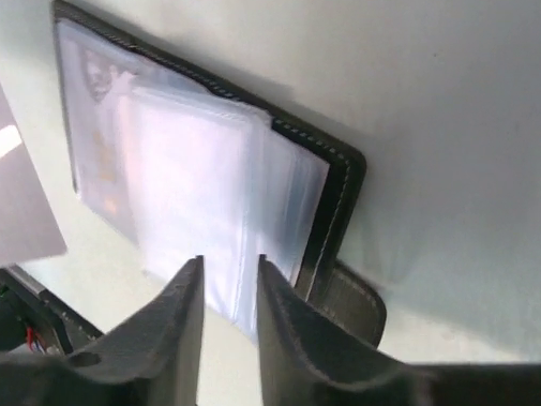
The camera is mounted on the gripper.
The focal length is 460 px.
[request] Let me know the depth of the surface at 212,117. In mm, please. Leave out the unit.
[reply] 146
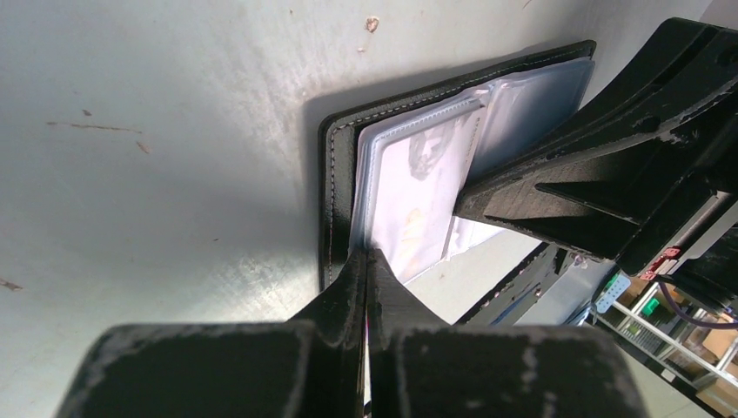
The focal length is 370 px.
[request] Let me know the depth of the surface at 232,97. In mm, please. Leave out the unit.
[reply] 88
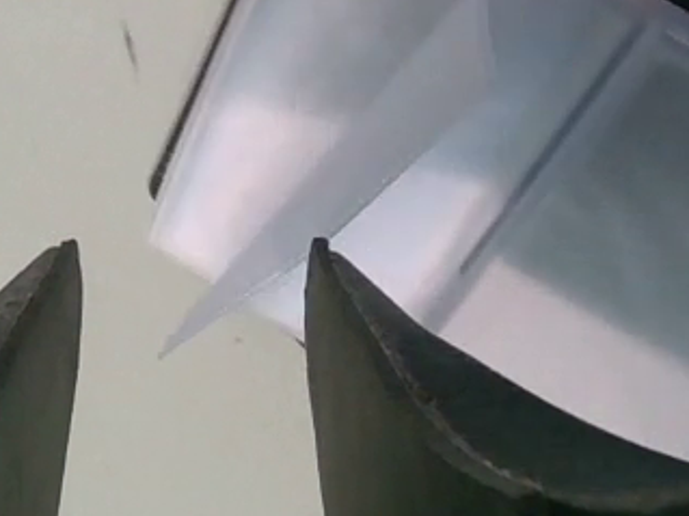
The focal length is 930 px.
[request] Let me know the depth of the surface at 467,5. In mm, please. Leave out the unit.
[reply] 163
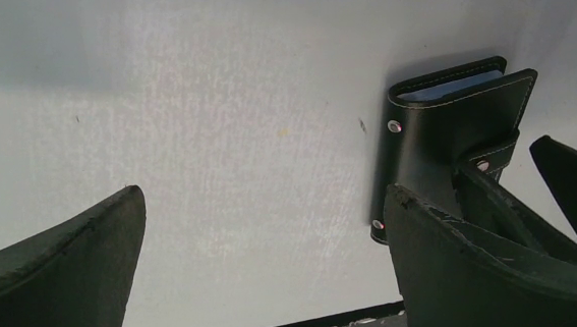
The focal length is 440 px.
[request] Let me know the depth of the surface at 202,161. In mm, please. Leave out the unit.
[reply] 199
